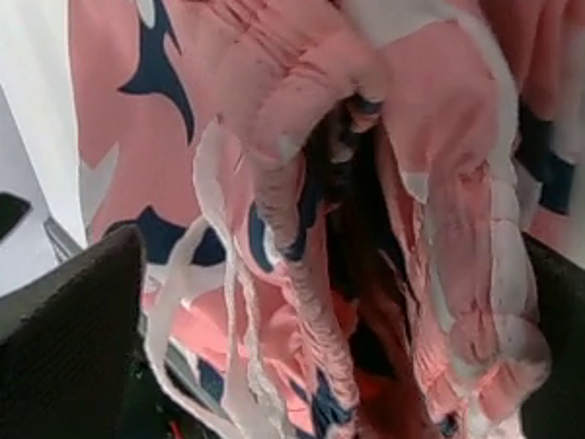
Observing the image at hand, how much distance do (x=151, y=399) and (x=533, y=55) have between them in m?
0.484

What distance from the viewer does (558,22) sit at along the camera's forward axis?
0.150 m

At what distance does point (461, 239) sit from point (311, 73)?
0.124 ft

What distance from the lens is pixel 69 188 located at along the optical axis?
656mm

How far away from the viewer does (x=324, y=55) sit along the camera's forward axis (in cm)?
11.8

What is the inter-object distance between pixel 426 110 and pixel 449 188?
1.4cm

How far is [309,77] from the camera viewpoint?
11.8cm

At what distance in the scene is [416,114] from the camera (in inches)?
4.77

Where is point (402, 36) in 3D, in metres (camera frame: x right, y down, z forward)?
(0.018, -0.031, 0.122)

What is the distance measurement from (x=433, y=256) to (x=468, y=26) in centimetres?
3.9

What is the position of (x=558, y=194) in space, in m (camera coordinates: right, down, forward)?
(0.064, -0.006, 0.178)

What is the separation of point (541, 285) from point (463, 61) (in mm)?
39

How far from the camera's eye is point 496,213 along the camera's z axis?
0.413 ft

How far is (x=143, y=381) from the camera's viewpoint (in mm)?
578

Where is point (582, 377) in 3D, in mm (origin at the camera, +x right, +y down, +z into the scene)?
(41, 22, 106)

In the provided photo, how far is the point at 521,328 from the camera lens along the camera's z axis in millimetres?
124

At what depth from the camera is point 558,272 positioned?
118mm

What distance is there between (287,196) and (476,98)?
36mm
